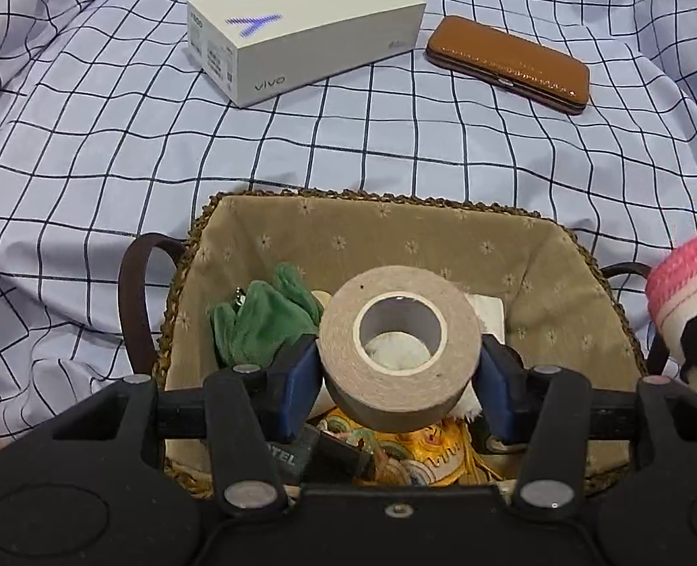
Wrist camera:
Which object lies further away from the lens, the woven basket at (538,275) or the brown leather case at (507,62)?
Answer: The brown leather case.
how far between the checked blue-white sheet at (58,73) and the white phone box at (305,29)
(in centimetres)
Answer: 21.6 cm.
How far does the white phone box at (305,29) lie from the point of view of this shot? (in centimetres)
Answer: 32.7 cm.
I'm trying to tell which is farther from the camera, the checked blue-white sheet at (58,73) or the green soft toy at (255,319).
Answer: The checked blue-white sheet.
